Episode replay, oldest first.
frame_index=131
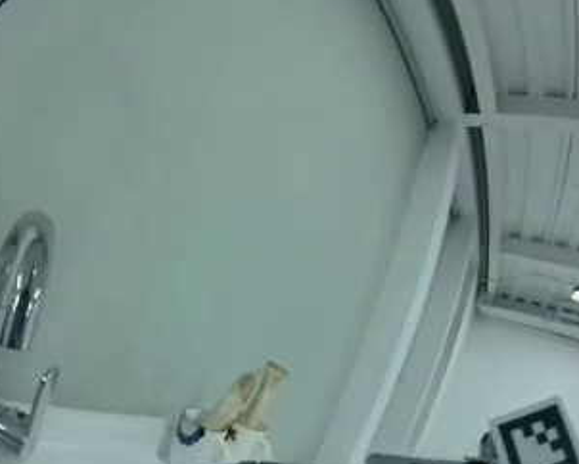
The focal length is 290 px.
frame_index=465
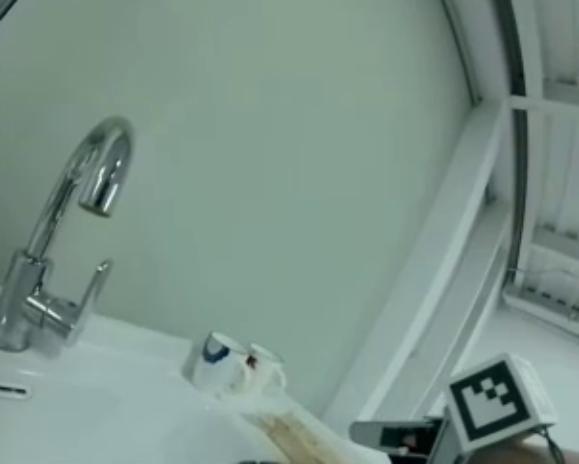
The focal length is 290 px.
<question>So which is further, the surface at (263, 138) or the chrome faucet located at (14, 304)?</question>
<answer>surface at (263, 138)</answer>
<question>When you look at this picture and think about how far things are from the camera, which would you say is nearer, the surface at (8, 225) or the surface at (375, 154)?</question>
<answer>surface at (8, 225)</answer>
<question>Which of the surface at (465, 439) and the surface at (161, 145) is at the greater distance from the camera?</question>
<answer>surface at (161, 145)</answer>
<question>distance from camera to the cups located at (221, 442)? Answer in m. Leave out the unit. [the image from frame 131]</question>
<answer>0.34</answer>
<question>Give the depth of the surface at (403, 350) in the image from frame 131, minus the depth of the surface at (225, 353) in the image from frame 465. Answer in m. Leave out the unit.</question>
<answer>0.85</answer>
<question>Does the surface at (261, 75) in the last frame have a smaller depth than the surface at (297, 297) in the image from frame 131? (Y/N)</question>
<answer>Y</answer>
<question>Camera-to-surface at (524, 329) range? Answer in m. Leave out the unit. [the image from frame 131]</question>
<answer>3.29</answer>
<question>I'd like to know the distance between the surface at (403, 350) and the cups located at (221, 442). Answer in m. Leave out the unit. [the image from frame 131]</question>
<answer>1.16</answer>
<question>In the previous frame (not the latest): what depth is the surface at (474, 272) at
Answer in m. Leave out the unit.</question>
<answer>2.91</answer>
